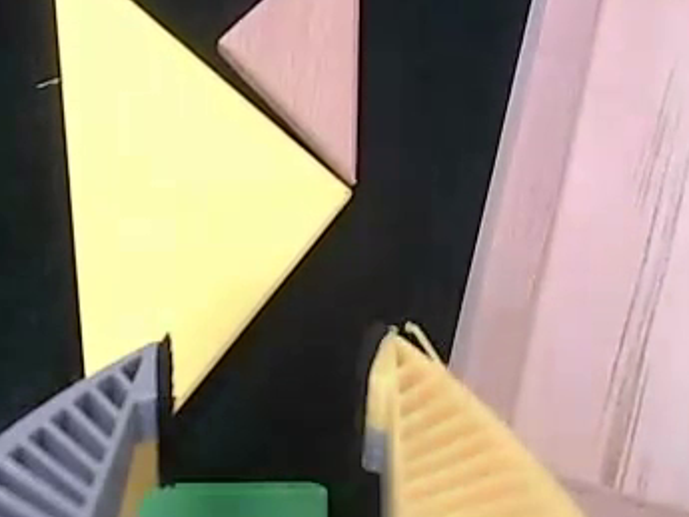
1. From this vantage point, how far off is the yellow triangle @ x=162, y=192? Roughly is fine.
approximately 153 millimetres
2. Estimate the camera's range to pixel x=622, y=0. Roughly is fine.
approximately 177 millimetres
3. How far from the camera would you say pixel x=420, y=428 is? Roughly is fine.
approximately 117 millimetres
4. Estimate the true distance between pixel x=420, y=428 and the yellow triangle @ x=162, y=192. Roughly is fine.
approximately 63 millimetres
